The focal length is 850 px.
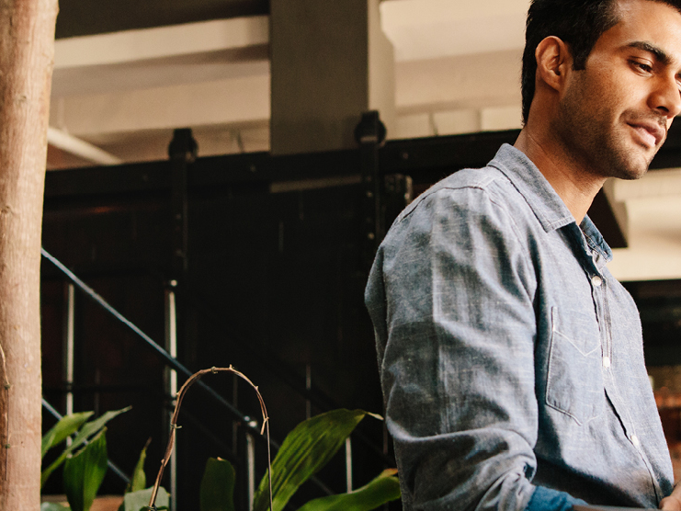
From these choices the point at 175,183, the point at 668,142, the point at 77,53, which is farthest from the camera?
the point at 77,53

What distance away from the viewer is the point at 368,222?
3612mm

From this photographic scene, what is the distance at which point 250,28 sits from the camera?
431 centimetres

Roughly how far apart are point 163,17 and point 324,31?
1138 millimetres

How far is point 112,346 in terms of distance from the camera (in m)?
4.35

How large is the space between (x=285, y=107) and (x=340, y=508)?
2673 mm

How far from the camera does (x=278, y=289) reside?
386 centimetres

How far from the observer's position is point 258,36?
429cm

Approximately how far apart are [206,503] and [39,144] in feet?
2.10

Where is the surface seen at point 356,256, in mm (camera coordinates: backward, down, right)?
(-3640, 6, 73)

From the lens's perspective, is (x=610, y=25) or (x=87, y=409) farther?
(x=87, y=409)

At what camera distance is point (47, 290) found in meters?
4.60

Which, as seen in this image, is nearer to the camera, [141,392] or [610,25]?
[610,25]

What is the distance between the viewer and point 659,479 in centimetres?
85

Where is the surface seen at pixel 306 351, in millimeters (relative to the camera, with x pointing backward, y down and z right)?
(-3744, 413, -135)

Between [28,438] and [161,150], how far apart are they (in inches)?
222

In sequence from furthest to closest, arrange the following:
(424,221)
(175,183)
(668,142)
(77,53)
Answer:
1. (77,53)
2. (175,183)
3. (668,142)
4. (424,221)

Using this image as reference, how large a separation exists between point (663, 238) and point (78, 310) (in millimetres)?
5503

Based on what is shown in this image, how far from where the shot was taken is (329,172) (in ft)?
12.3

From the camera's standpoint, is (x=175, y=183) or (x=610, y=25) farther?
(x=175, y=183)

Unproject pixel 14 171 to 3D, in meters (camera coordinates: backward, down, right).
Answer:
(-1.00, -0.09, -0.34)

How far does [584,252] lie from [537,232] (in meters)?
0.10

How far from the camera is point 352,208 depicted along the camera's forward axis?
369 centimetres
